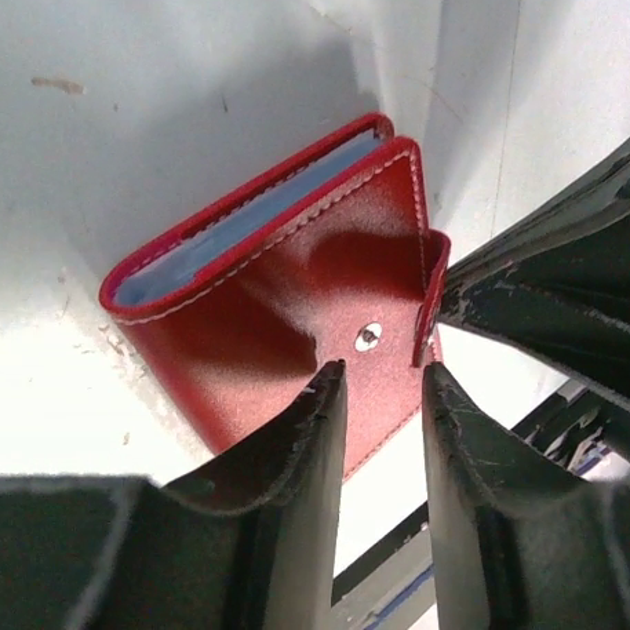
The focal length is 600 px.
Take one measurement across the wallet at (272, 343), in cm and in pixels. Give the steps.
Physical span ≈ 8.2 cm
Endpoints: (175, 402), (447, 239)
Span in pixels = √((447 − 175)² + (402 − 239)²) = 317 px
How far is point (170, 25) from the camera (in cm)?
10.2
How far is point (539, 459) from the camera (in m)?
0.085
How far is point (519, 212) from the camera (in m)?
0.220
